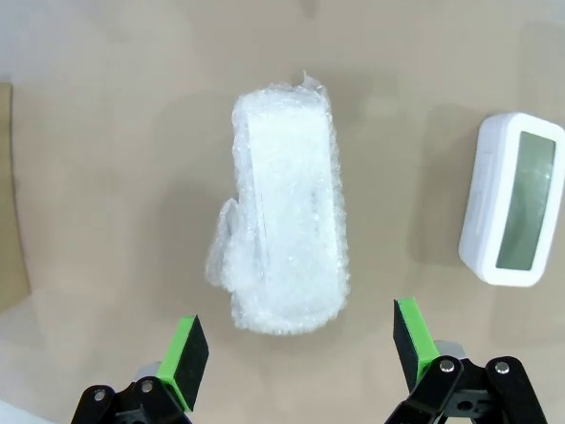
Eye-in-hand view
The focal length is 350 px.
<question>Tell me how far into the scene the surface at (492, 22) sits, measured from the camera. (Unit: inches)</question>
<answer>About 9.3 inches.</answer>
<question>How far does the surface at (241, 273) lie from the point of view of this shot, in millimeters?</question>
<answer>About 214 millimeters.</answer>
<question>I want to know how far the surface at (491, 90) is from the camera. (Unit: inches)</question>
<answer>About 9.8 inches.</answer>
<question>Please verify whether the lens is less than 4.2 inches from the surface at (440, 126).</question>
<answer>No.</answer>
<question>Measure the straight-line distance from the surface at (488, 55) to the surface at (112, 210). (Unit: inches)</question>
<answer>About 14.4 inches.</answer>
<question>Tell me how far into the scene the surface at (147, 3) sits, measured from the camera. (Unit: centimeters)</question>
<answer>About 25.6 centimeters.</answer>
